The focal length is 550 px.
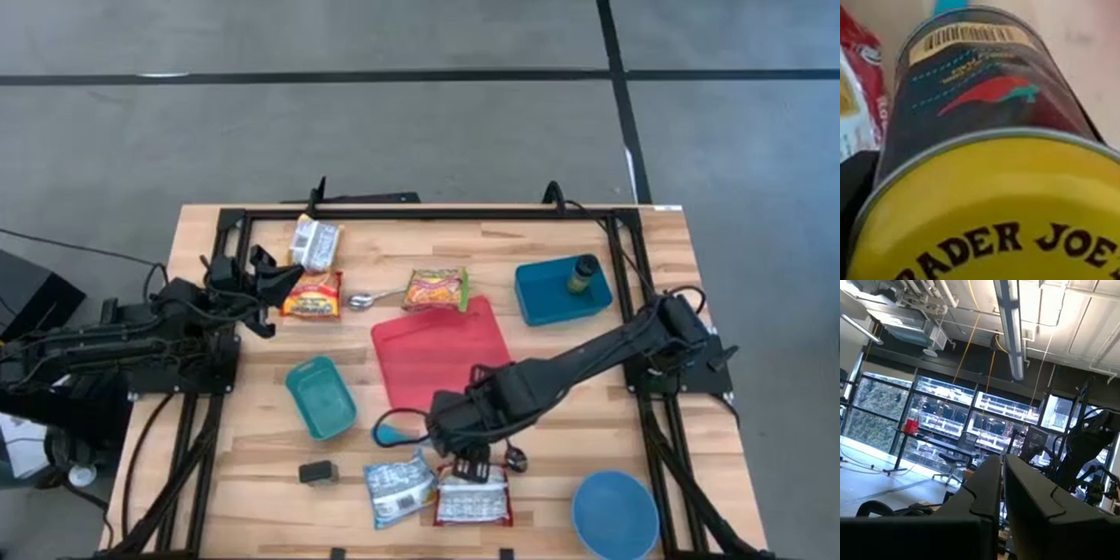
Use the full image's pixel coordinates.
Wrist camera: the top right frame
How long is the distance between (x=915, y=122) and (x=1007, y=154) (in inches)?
1.04

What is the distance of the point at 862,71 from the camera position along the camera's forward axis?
210mm

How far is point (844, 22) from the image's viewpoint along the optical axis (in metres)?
0.21

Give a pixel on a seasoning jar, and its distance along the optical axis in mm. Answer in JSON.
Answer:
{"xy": [991, 203], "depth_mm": 65}

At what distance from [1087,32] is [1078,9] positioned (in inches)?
0.43

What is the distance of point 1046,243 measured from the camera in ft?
0.22

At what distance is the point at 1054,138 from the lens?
0.07 m

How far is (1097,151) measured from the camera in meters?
0.07

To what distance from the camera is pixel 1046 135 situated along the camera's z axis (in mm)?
72

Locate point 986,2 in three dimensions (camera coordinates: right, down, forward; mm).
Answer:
(2, -60, 236)

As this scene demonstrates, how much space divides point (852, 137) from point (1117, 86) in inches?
4.60

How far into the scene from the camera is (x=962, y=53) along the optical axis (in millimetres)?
115

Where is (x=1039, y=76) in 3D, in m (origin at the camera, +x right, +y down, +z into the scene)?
(0.011, -0.012, 0.101)

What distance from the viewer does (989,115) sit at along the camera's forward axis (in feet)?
0.26
